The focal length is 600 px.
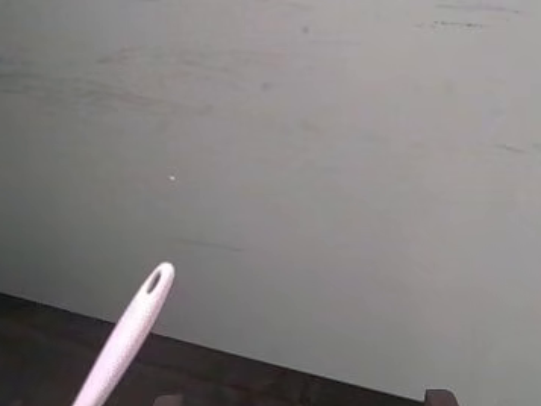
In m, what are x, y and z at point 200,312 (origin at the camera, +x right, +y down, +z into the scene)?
(-0.104, 0.163, 0.888)

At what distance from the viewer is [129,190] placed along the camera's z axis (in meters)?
0.861

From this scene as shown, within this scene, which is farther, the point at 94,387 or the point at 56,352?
the point at 56,352

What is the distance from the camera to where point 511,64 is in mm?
647

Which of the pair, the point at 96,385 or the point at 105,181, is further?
the point at 105,181

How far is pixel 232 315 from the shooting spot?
2.856 feet

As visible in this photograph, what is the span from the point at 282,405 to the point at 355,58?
42.1cm

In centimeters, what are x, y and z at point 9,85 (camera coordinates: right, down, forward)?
(-38.8, -17.5, 87.7)

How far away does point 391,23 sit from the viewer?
674mm

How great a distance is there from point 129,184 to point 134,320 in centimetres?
62.9

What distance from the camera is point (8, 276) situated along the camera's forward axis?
1.002 m

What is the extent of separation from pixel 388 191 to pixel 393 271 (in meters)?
0.107

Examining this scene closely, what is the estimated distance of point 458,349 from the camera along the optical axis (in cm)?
77.1

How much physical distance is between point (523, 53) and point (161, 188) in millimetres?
492

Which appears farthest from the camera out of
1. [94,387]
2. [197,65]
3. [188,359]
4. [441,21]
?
[197,65]

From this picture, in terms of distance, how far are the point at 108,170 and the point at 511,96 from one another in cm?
54.6

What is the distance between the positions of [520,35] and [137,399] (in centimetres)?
52.6

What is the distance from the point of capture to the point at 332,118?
731 millimetres

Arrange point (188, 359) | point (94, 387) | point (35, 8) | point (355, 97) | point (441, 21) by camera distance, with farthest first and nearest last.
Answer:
point (35, 8) > point (355, 97) > point (441, 21) > point (188, 359) > point (94, 387)

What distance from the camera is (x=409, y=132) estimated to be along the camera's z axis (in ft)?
2.315

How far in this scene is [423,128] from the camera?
69.9 cm

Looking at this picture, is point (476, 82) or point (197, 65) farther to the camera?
point (197, 65)

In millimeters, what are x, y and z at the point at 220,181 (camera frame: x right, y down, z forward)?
(-68, -30, 807)
